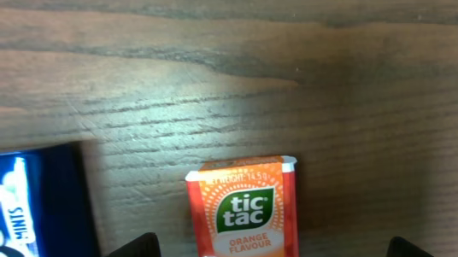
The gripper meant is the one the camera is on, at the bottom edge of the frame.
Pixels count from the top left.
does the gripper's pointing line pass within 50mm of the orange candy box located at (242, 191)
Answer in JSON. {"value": true}
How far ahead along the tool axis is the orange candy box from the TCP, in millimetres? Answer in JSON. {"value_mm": 11}
